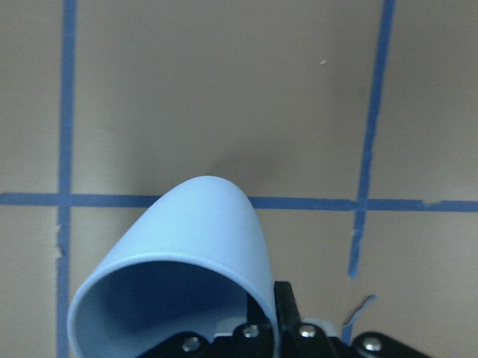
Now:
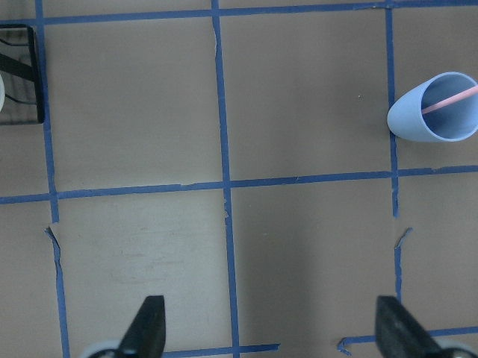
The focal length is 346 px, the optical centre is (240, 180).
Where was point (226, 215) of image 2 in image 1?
[59, 255]
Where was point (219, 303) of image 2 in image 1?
out of view
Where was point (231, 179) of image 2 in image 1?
[72, 192]
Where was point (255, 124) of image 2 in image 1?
[122, 93]
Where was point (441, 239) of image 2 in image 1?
[420, 314]
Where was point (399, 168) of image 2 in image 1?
[370, 196]
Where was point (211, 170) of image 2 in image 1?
[33, 170]
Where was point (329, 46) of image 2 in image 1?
out of view
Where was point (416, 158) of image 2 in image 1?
[400, 183]
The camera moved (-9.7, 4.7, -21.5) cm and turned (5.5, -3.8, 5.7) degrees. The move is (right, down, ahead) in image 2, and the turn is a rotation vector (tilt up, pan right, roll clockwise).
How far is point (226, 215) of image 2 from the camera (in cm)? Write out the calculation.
Match in image 1: (59, 255)
Lens distortion: small
With the camera's turn undone = (59, 255) rotated by (-5.5, 3.8, -5.7) degrees = (93, 304)
Shift in x = 93 - 226 = -133 px
Pixels from centre = 93 - 240 = -147 px
Depth = (focal length · move right - pixels from centre · move ahead) / shift = (346 · (-9.7) - (-147) · (-21.5)) / (-133) = (-3356.2 - 3160.5) / (-133) = -6516.7 / (-133) = 49.0 cm
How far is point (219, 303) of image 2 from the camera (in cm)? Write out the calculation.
Match in image 1: out of view, so can't triangulate
Estimated depth ≈ 49.6 cm
